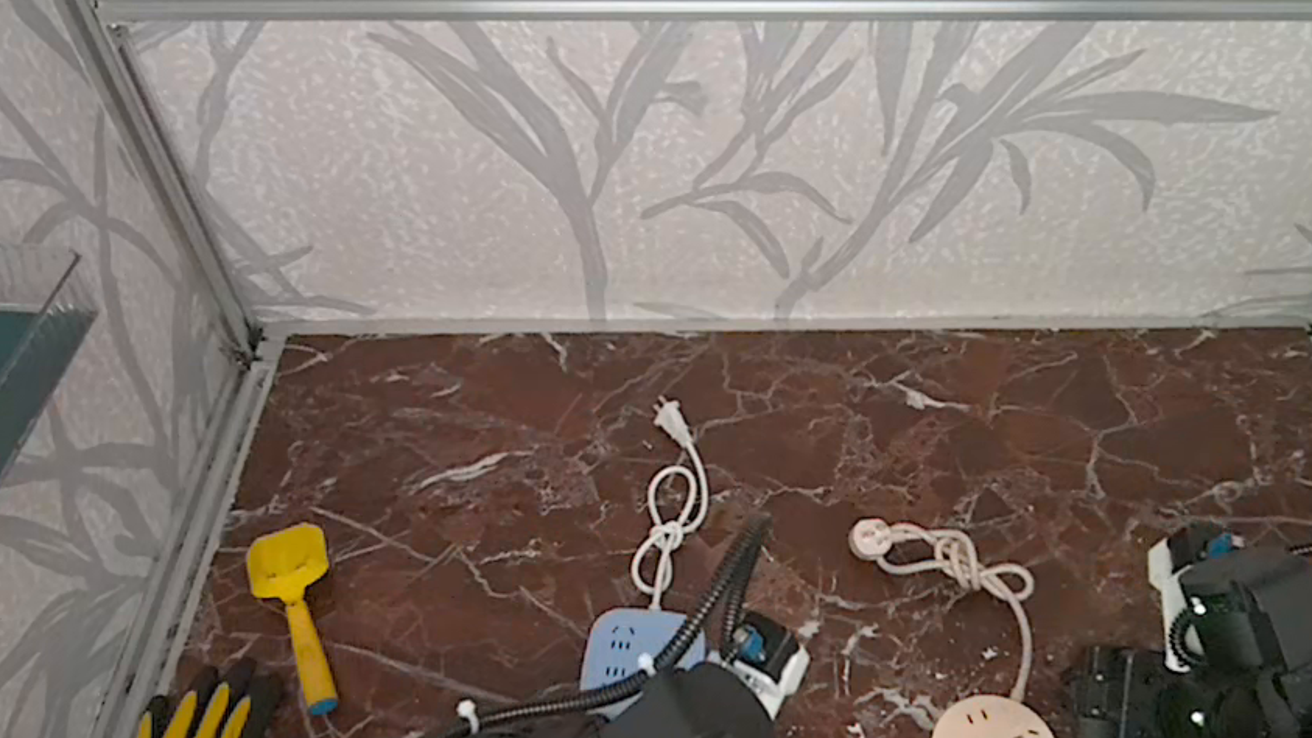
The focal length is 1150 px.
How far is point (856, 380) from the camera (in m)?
1.201
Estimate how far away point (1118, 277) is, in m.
1.252
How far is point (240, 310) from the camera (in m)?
1.248
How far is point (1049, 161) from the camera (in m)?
1.134
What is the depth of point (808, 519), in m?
1.090
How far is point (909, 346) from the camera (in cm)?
123.0
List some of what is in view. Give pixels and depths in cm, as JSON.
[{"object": "yellow toy shovel", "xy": [284, 564], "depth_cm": 102.8}, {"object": "white power cord with plug", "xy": [677, 495], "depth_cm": 109.5}]
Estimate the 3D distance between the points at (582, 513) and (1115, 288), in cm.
63.2
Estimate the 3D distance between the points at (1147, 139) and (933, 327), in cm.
28.8
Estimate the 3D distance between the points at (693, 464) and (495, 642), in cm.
25.4
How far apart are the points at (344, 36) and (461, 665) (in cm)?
56.4
